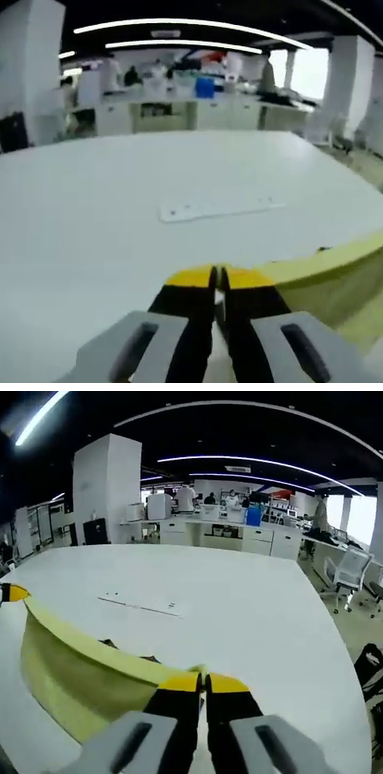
What's the range from the camera to the white table at pixel (x=52, y=234)? Answer in meters. A rough figure will do.

0.3 m

What's the range from the camera to point (x=368, y=101)? Answer in meters. A rough figure will do.

2.6 m

Give the 3D distance separating the white table at pixel (x=52, y=234) and point (x=137, y=53). Answer in meters. A rough figure will do.

6.8 m

What is the Euclidean distance between the thin flat white strip at pixel (x=223, y=209) and point (x=368, y=101)? Answer in meters. A rough figure will do.

4.7 m

Between the thin flat white strip at pixel (x=223, y=209) and point (x=240, y=60), which is further from where the shot was taken?

point (x=240, y=60)

Is the distance from the camera to point (x=254, y=49) greater than the distance to point (x=287, y=205)?

yes

need distance point (x=142, y=61) to point (x=287, y=205)
Answer in meters. A rough figure will do.

6.7 m

